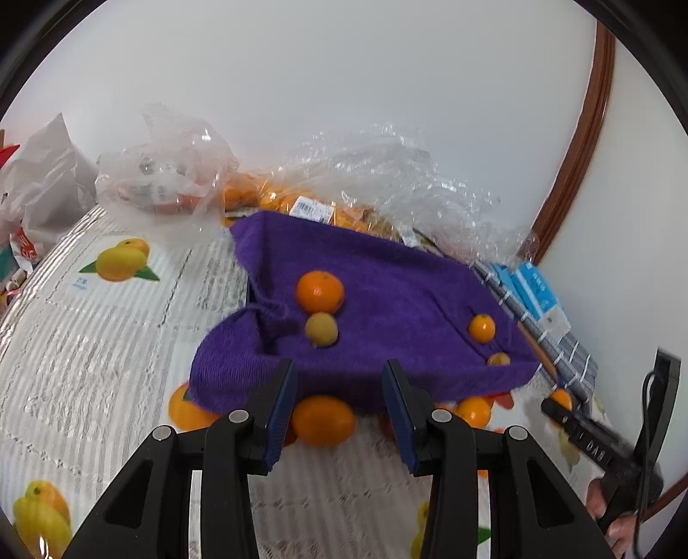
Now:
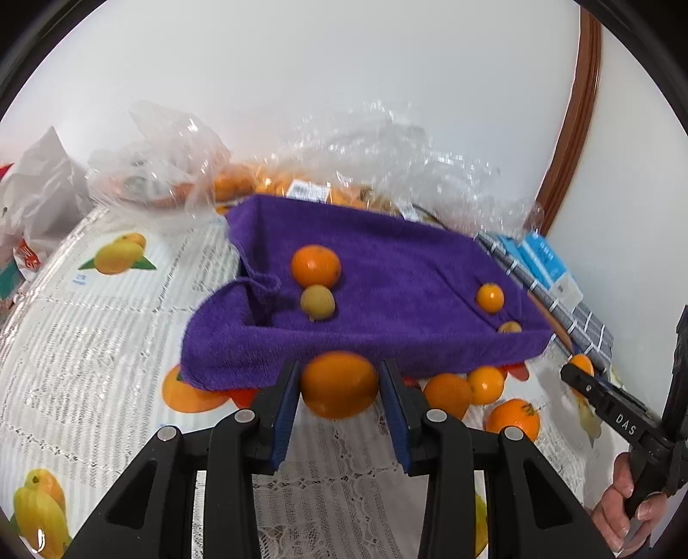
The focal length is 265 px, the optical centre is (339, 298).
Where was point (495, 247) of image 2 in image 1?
[489, 277]
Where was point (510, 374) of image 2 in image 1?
[496, 403]
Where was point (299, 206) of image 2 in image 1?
[304, 227]
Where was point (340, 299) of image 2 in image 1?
[342, 326]
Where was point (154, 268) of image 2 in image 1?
[157, 278]
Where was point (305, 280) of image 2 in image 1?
[311, 307]
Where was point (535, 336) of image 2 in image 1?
[523, 367]
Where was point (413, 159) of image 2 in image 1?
[417, 183]
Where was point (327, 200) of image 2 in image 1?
[330, 221]
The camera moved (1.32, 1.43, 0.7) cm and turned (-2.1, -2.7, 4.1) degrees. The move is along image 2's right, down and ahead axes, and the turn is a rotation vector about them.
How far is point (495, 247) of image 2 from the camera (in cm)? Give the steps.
Match in image 1: (489, 277)
Lens distortion: too large to triangulate
Estimated depth: about 34.6 cm
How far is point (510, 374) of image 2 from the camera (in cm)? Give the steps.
Match in image 1: (496, 403)
Lens distortion: too large to triangulate
Estimated depth: about 21.5 cm
